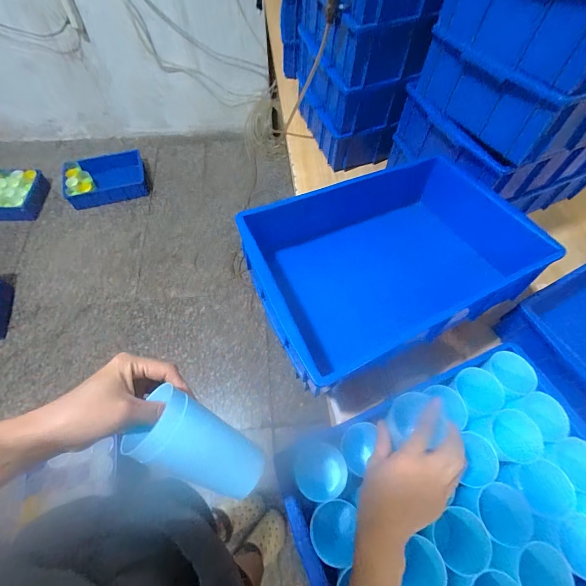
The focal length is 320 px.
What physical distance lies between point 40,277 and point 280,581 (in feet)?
5.13

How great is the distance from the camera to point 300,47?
3.002 feet

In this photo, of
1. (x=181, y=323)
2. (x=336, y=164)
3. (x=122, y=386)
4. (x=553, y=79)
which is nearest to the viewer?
(x=122, y=386)

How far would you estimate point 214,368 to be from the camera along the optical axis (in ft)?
4.20

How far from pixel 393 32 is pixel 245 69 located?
1512mm

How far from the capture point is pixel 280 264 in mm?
549

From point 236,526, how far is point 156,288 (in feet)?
3.17

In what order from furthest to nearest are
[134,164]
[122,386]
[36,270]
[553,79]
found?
1. [134,164]
2. [36,270]
3. [553,79]
4. [122,386]

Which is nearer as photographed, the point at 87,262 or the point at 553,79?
the point at 553,79

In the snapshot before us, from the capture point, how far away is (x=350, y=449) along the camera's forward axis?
45.7cm

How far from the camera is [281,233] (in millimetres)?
524

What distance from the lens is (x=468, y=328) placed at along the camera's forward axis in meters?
0.62

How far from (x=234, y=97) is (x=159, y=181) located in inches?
27.37

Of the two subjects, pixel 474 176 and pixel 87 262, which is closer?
pixel 474 176

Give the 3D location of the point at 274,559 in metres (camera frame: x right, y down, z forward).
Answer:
(-0.061, 0.855, 1.026)

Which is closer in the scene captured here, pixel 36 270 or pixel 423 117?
pixel 423 117

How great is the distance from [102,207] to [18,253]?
0.44 m

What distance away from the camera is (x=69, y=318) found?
1359 mm

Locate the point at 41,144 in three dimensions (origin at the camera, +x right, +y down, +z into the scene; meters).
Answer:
(-1.581, -0.935, 2.012)

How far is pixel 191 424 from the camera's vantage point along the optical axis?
29.8 centimetres

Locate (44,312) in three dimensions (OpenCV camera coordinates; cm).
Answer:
(-107.8, 8.5, 138.6)

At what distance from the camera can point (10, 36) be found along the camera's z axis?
1.58 m

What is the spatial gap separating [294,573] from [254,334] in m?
0.80
